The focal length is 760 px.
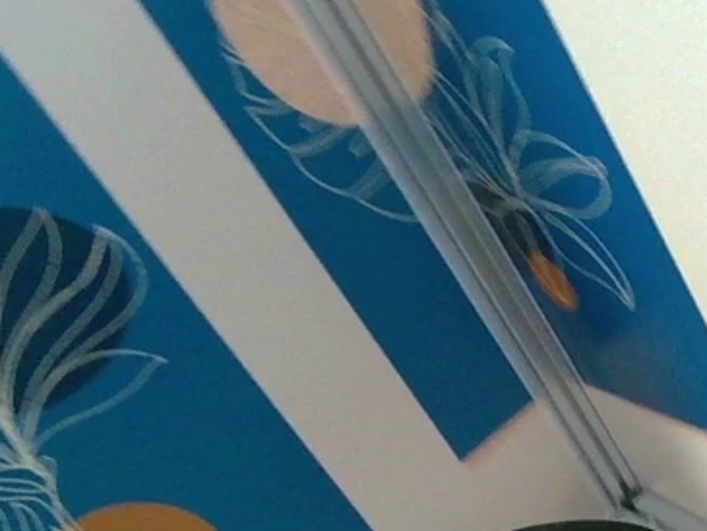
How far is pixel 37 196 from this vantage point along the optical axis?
63.2cm

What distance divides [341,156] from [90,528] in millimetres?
382

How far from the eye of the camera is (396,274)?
2.336 feet

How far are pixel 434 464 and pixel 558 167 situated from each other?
0.347 m

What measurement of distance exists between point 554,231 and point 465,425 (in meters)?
0.248

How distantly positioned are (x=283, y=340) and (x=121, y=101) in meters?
0.236

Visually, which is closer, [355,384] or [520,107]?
[520,107]

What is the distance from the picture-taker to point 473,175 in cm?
65.5

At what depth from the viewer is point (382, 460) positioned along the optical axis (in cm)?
72.0

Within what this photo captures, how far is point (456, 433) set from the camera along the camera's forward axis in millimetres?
738

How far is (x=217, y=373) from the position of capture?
67.6cm

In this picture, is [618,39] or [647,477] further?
[647,477]

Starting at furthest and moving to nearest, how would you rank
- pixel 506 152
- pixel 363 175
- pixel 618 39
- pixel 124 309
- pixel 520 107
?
pixel 363 175 → pixel 124 309 → pixel 506 152 → pixel 520 107 → pixel 618 39

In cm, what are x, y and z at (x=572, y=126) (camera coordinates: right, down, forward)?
(13.8, -8.7, 47.1)

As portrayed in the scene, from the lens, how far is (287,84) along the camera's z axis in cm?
67.6

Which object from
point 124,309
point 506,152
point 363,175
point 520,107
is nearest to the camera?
point 520,107

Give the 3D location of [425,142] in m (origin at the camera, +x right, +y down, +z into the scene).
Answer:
(0.065, -0.108, 0.677)

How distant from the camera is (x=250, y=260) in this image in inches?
26.68

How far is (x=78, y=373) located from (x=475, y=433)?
36.5cm

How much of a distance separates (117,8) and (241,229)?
0.196 meters

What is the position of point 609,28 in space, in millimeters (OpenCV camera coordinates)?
(132, -123, 386)

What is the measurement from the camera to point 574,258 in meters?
0.583

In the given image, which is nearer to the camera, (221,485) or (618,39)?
(618,39)
